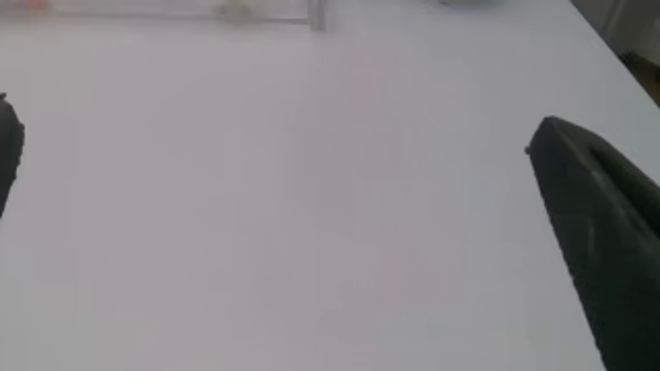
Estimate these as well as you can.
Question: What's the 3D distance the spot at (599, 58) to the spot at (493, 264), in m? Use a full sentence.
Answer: The distance separating the spot at (599, 58) and the spot at (493, 264) is roughly 0.226m.

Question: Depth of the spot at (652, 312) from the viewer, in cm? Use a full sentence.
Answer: Seen from the camera, the spot at (652, 312) lies at a depth of 9.5cm.

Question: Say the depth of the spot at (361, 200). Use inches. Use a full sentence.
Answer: The z-distance from the camera to the spot at (361, 200) is 13.4in.

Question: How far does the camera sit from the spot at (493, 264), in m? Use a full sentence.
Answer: The depth of the spot at (493, 264) is 0.319m.

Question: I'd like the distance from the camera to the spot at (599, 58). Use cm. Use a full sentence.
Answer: From the lens, the spot at (599, 58) is about 47.9cm away.

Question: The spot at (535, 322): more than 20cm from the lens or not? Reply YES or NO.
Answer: YES

